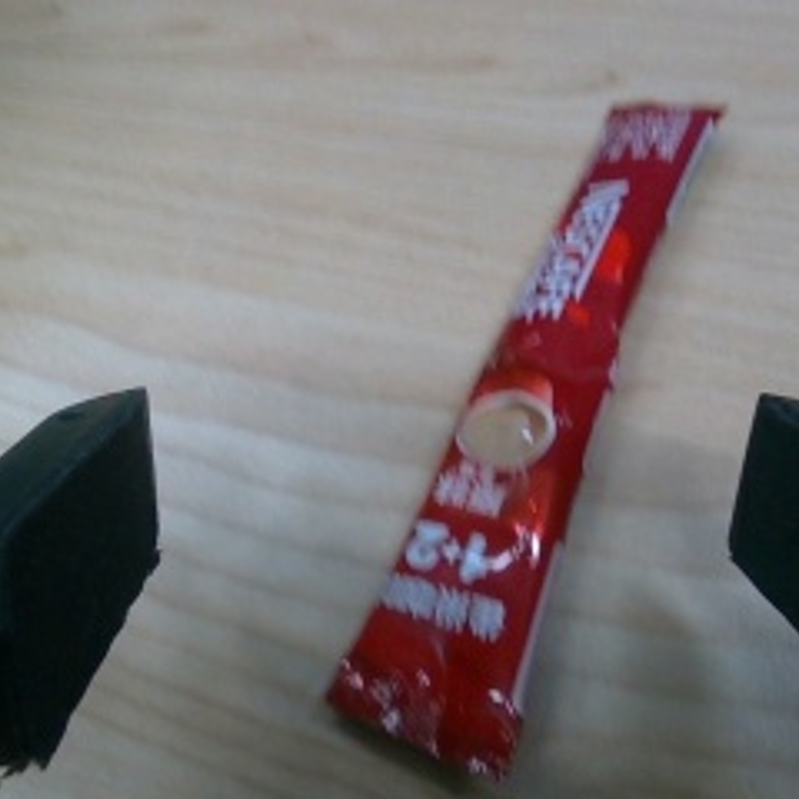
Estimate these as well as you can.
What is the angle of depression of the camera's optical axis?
57°

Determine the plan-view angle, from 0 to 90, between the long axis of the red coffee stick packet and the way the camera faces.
25°

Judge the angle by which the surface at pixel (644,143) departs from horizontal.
11°

